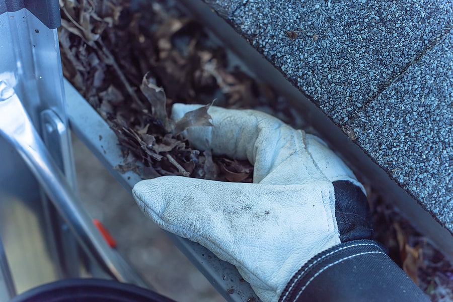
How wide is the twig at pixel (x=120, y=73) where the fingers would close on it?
about 0.5 cm
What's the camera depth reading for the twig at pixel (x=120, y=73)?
about 52.6 cm
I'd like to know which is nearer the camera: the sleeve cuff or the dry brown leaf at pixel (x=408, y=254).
the sleeve cuff
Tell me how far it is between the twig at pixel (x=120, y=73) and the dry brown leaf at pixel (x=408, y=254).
about 30.9 cm
